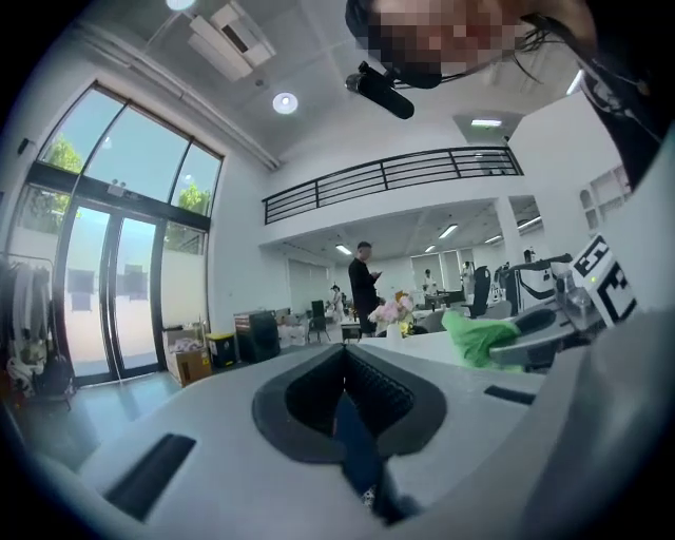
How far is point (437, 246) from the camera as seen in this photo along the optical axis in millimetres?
4843

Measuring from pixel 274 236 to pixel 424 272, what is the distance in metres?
4.96

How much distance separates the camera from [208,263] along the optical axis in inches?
96.91

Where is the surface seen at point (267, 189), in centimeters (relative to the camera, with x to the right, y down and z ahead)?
(-191.8, -209.0, 377.8)

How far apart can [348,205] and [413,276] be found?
387.1 cm

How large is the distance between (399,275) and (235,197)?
17.848ft

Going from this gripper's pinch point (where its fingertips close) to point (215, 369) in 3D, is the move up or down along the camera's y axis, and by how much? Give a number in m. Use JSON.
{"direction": "down", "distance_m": 1.505}

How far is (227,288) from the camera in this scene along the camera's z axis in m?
2.60

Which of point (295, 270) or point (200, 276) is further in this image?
point (295, 270)

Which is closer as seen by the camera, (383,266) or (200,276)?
(200,276)

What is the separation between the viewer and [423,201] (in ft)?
7.94

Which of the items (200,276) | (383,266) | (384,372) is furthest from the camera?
(383,266)

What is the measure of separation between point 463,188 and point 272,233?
391.3 cm

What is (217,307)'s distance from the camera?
2372mm

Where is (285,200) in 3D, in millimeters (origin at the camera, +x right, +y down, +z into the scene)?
(-1280, -1582, 3495)

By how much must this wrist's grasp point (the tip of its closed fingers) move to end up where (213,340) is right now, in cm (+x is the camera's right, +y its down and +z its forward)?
(-193.5, 105.9, 182.9)

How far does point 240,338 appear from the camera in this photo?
226.4cm

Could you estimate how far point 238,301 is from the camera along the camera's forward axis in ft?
9.09

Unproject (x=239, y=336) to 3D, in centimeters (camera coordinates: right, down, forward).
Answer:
(-165.4, 115.4, 227.4)

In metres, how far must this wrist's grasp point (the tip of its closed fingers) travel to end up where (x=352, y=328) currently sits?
2.89

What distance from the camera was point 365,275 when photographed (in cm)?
206.6

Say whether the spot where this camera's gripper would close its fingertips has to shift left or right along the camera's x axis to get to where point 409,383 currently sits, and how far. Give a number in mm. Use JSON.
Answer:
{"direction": "right", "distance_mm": 23}

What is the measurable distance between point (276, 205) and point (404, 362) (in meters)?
4.12

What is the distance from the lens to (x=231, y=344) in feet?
7.07

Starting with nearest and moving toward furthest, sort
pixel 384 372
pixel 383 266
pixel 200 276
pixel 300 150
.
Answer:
pixel 384 372, pixel 200 276, pixel 300 150, pixel 383 266

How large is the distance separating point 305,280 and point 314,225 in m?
2.23

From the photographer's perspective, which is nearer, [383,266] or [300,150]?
[300,150]
